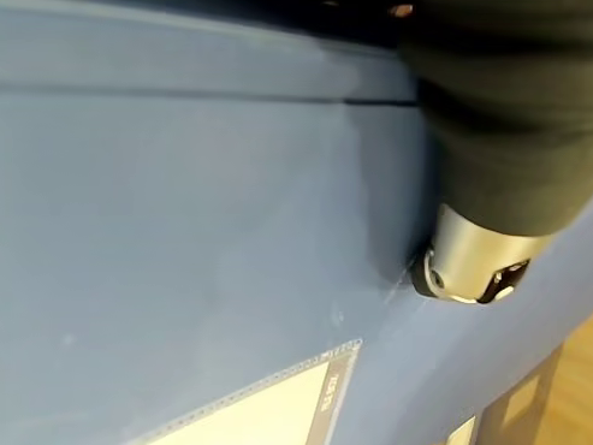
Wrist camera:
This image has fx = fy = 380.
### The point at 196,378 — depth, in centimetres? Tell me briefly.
About 8.3 cm from the camera.

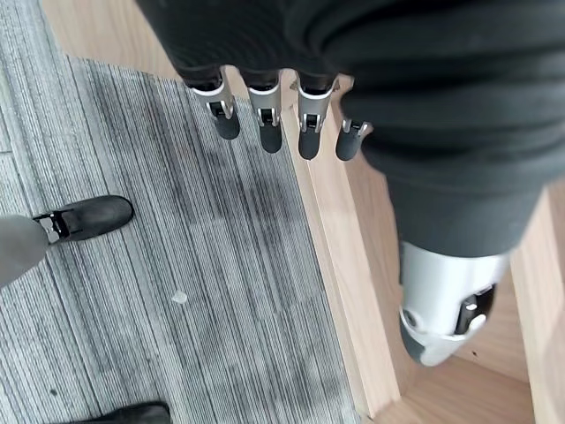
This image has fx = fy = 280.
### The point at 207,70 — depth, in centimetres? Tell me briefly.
About 9.3 cm from the camera.

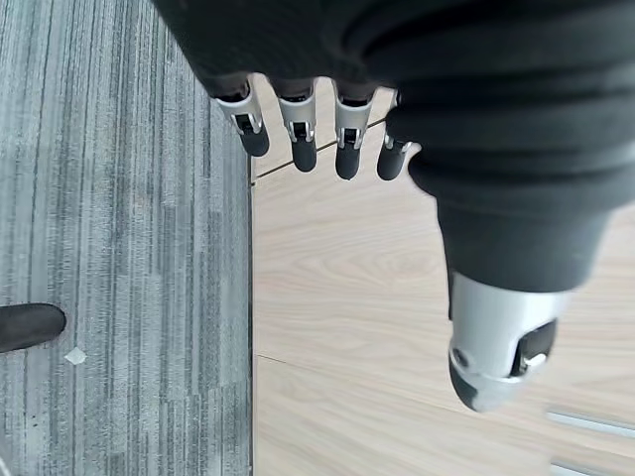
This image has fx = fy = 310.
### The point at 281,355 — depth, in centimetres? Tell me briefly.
About 69.0 cm from the camera.

